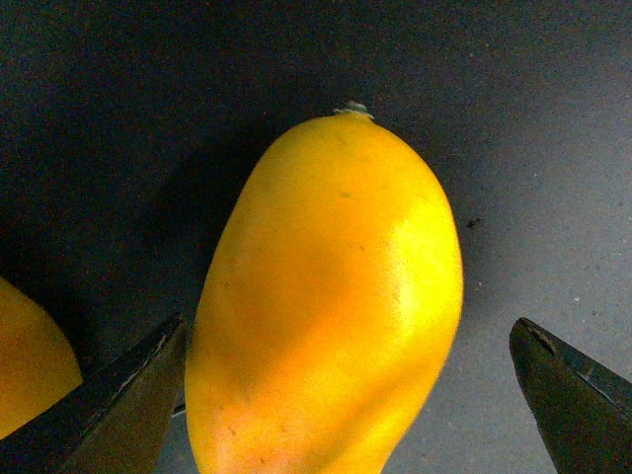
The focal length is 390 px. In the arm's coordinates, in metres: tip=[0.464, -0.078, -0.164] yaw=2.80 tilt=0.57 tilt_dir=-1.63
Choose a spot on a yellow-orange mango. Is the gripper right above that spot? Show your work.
Yellow-orange mango: at (326, 286)
Where the gripper would land: (347, 330)
Error right in the picture ≈ -0.002 m
Error up in the picture ≈ 0.013 m
Picture right, in the arm's axes = (cos(yaw), sin(yaw)) = (cos(2.80), sin(2.80)) = (-0.942, 0.335)
Picture up, in the arm's axes = (-sin(yaw), cos(yaw)) = (-0.335, -0.942)
Move = error right × picture right + error up × picture up = -0.002 × (-0.942, 0.335) + 0.013 × (-0.335, -0.942) = (-0.002, -0.013) m
Target = tip + move = (0.464, -0.078) + (-0.002, -0.013) = (0.462, -0.091) m
Length of the move = √((-0.002)² + (-0.013)²) = 0.013 m
Lined up (within 0.02 m)? 0.013 < 0.02, so yes
